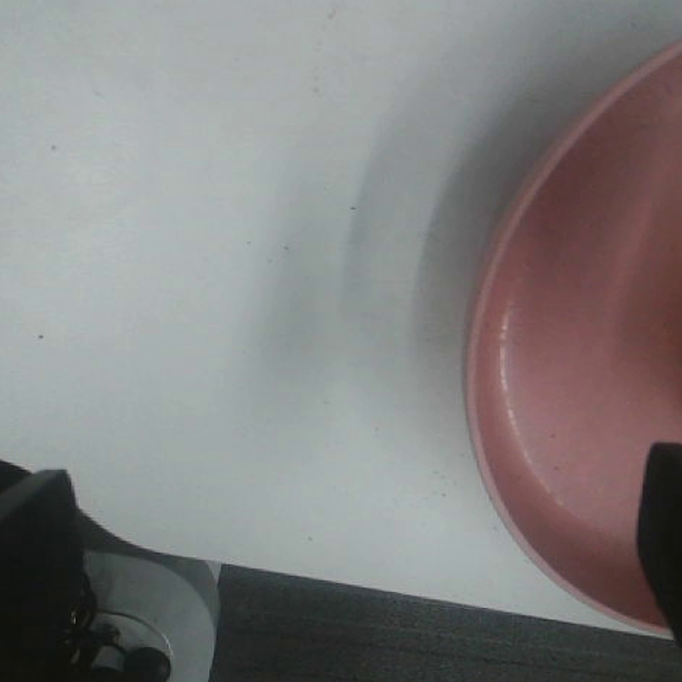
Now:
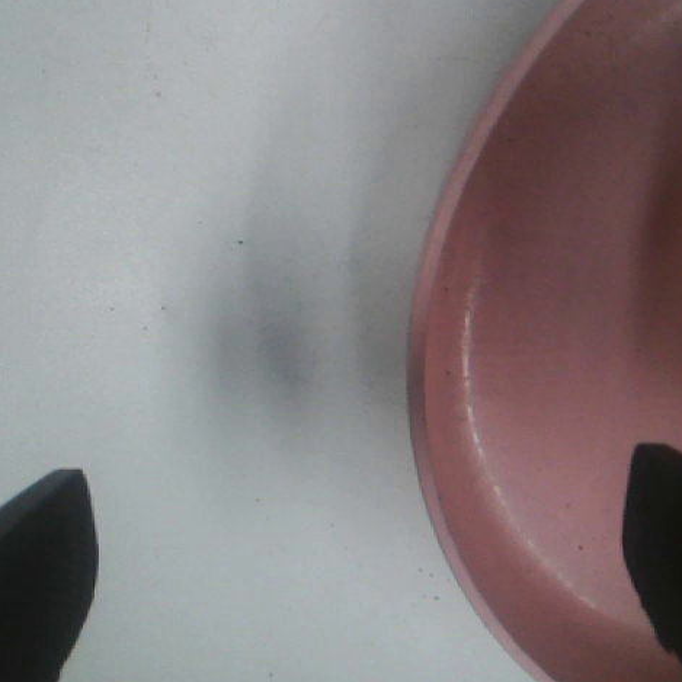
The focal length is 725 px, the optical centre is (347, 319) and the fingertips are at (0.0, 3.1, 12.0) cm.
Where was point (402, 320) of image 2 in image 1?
[460, 283]
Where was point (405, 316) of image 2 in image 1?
[466, 283]
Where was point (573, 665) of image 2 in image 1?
[545, 545]
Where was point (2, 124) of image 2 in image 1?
[196, 94]
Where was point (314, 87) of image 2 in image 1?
[428, 104]
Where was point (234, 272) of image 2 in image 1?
[341, 228]
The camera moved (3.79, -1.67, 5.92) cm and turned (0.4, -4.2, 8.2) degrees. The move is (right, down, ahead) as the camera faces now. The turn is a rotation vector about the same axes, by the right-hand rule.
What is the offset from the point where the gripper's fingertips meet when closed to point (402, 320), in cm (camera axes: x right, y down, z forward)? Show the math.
In image 1: (460, 283)
Lens distortion: small
With the camera's turn undone = (460, 283) rotated by (-0.4, 4.2, -8.2) degrees = (509, 268)
Parallax in x = 509 - 402 = 107 px
Pixels from centre = 509 - 347 = 162 px
Depth = (focal length * move right - pixels from centre * move ahead) / parallax = (725 * 3.79 - 162 * 5.92) / 107 = (2747.75 - 959.04) / 107 = 1788.71 / 107 = 16.7 cm
Right of the camera = (x - centre x) * depth / focal length = (402 - 347) * 16.7 / 725 = 1.3 cm
Down from the camera = (y - centre y) * depth / focal length = (320 - 319) * 16.7 / 725 = 0.0 cm
From the fingertips = (right, down, depth) - fingertips = (1.3, 0.0, 16.7) - (0.0, 3.1, 12.0) = (1.3, -3.1, 4.7) cm
Is that point where the fingertips would close? no
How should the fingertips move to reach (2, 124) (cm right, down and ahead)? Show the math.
In image 1: (196, 94)
Lens distortion: small
With the camera's turn undone = (196, 94) rotated by (-0.4, 4.2, -8.2) degrees = (221, 122)
Parallax in x = 221 - 2 = 219 px
Pixels from centre = 221 - 347 = -126 px
Depth = (focal length * move right - pixels from centre * move ahead) / parallax = (725 * 3.79 - (-126) * 5.92) / 219 = (2747.75 - (-745.92)) / 219 = 3493.67 / 219 = 16.0 cm
Right of the camera = (x - centre x) * depth / focal length = (2 - 347) * 16.0 / 725 = -7.6 cm
Down from the camera = (y - centre y) * depth / focal length = (124 - 319) * 16.0 / 725 = -4.3 cm
From the fingertips = (right, down, depth) - fingertips = (-7.6, -4.3, 16.0) - (0.0, 3.1, 12.0) = (-7.6, -7.4, 4.0) cm
Is that point where the fingertips would close? no
